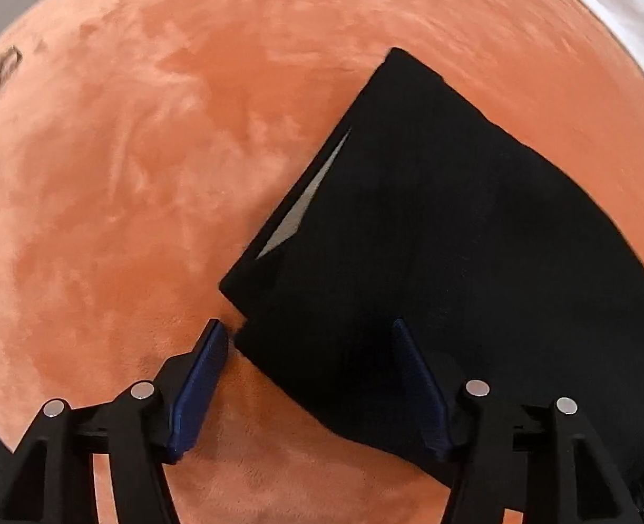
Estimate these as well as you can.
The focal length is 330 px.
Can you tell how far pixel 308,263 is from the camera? Roughly 138 mm.
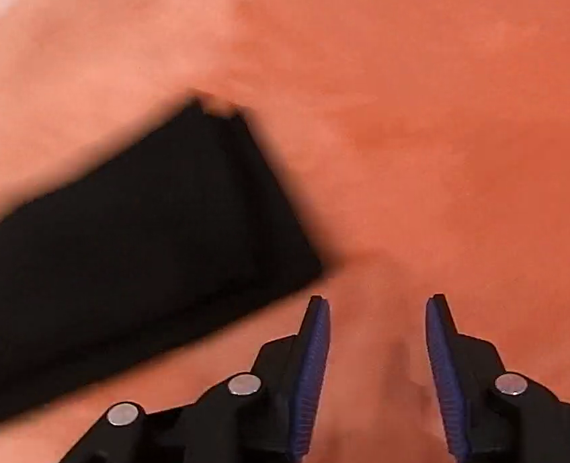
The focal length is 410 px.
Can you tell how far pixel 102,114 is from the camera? Roughly 304 mm.
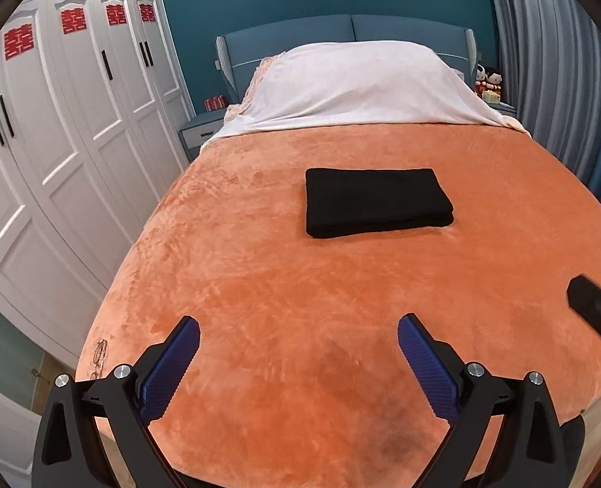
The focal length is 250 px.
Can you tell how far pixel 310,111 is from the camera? Roughly 1017 mm.
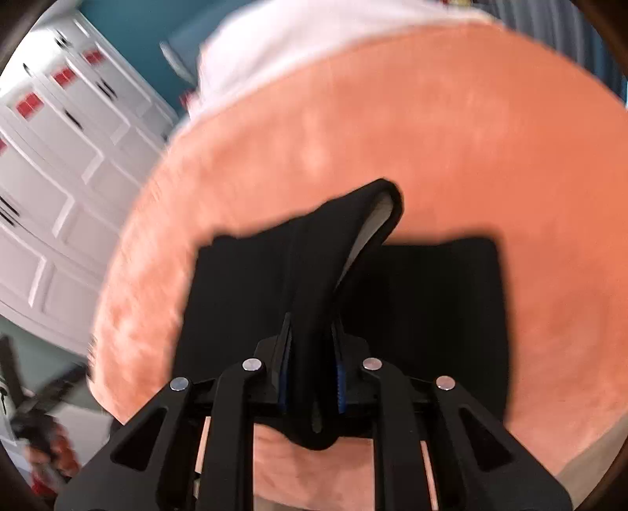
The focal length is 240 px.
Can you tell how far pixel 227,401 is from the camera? Roughly 60 mm.
